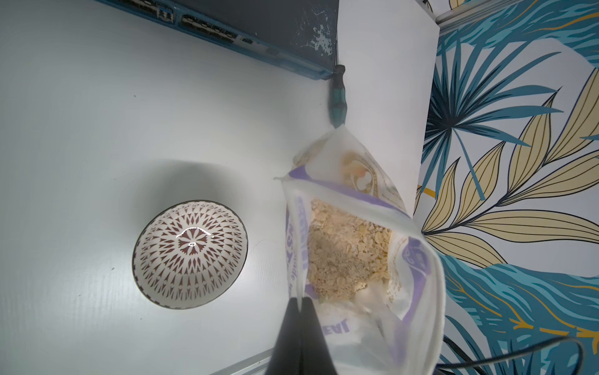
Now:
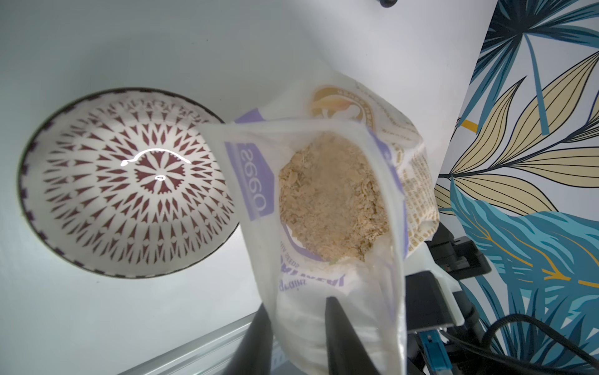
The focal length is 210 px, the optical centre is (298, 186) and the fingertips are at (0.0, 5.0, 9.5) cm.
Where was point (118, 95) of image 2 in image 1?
[184, 204]
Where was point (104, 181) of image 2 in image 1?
[162, 247]
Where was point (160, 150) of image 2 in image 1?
[194, 228]
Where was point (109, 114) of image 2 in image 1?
[175, 211]
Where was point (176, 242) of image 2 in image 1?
[198, 287]
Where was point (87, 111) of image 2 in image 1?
[168, 213]
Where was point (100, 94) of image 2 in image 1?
[176, 205]
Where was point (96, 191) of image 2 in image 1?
[157, 253]
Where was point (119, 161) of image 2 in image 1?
[171, 235]
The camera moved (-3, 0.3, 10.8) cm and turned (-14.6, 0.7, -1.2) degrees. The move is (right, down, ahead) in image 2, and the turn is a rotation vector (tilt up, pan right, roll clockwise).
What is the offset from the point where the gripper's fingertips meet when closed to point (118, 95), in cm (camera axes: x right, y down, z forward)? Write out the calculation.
Same point in image 1: (184, 204)
Lens distortion: small
With the camera's turn undone = (184, 204) rotated by (14.6, -0.7, 1.2) degrees = (179, 148)
Disparity in x = 179 − 118 = 61 px
Pixels from centre = 179 − 298 = -119 px
Depth = (focal length × move right − pixels from centre × move ahead) / disparity = (210 × (-3) − (-119) × 10.8) / 61 = (-630 − (-1285.2)) / 61 = 655.2 / 61 = 10.7 cm
Right of the camera ≈ -9.2 cm
Down from the camera ≈ -4.4 cm
Offset = (right, down, depth) − fingertips = (-9.2, -4.4, 10.7) − (0.0, 5.0, 9.5) = (-9.2, -9.4, 1.2) cm
Is that point where the fingertips would close? no
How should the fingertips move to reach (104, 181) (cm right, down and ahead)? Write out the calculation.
Same point in image 1: (162, 247)
Lens distortion: small
With the camera's turn undone = (162, 247) rotated by (14.6, -0.7, 1.2) degrees = (163, 189)
Disparity in x = 163 − 104 = 59 px
Pixels from centre = 163 − 298 = -135 px
Depth = (focal length × move right − pixels from centre × move ahead) / disparity = (210 × (-3) − (-135) × 10.8) / 59 = (-630 − (-1458)) / 59 = 828 / 59 = 14.0 cm
Right of the camera = (x − centre x) × depth / focal length = (104 − 298) × 14.0 / 210 = -12.9 cm
Down from the camera = (y − centre y) × depth / focal length = (181 − 186) × 14.0 / 210 = -0.3 cm
Offset = (right, down, depth) − fingertips = (-12.9, -0.3, 14.0) − (0.0, 5.0, 9.5) = (-12.9, -5.3, 4.5) cm
Is that point where the fingertips would close? no
